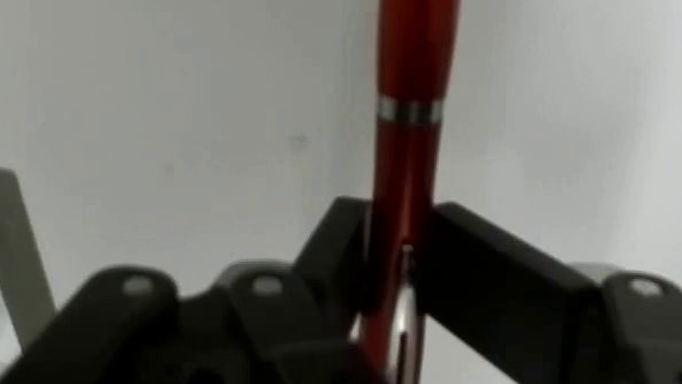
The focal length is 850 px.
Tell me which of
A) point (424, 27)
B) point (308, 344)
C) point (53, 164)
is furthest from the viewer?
point (53, 164)

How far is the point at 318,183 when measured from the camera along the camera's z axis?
0.22 meters

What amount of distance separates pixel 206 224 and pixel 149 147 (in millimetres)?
28

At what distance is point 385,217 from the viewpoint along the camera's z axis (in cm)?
15.8

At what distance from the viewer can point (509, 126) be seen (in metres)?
0.21

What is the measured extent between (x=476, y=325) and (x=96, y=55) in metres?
0.12

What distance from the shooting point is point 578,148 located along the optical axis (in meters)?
0.21

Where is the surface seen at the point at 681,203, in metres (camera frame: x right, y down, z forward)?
(0.080, 0.002, 0.213)

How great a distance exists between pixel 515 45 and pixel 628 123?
1.28 inches

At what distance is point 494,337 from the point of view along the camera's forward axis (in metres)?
0.13

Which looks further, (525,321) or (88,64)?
(88,64)

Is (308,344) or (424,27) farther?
(424,27)

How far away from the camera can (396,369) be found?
102mm

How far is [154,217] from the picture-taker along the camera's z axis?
240 millimetres

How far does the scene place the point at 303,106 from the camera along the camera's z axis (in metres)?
0.21

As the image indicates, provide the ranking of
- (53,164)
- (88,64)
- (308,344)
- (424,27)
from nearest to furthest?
(308,344)
(424,27)
(88,64)
(53,164)

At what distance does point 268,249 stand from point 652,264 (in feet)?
0.32

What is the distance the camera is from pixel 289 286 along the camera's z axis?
0.412ft

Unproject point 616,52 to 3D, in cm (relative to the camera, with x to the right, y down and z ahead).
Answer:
(6.0, -3.1, 19.3)

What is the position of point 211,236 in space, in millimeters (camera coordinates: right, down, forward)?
(-37, 13, 240)

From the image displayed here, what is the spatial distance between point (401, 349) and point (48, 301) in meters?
0.19

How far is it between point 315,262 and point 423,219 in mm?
28
